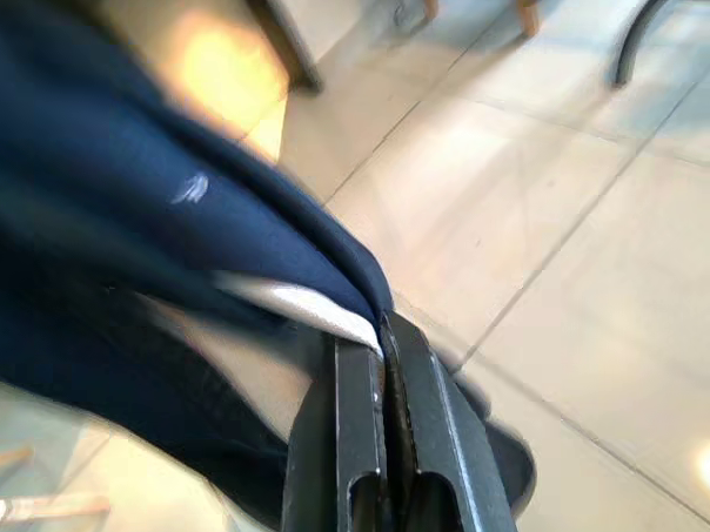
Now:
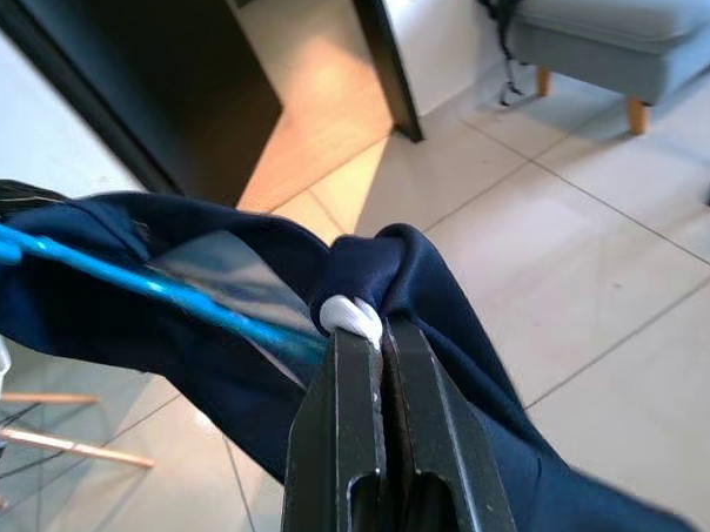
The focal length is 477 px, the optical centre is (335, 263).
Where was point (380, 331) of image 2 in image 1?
moved
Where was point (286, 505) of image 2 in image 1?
on the gripper
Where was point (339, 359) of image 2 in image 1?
on the gripper
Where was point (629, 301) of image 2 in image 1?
[561, 198]
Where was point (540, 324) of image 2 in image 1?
[481, 244]
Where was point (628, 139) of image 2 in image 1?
[523, 41]
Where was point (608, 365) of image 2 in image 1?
[556, 266]
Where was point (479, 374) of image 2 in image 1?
on the gripper
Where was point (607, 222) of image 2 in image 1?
[521, 128]
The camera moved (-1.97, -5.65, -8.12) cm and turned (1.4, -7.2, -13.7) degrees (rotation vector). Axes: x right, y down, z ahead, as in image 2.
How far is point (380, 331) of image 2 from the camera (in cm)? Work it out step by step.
Same point in image 1: it moved, so can't triangulate
Estimated depth ~ 9.2 cm
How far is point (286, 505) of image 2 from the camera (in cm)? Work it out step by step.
Same point in image 1: it moves with the camera, so can't triangulate
Estimated depth ~ 6.9 cm
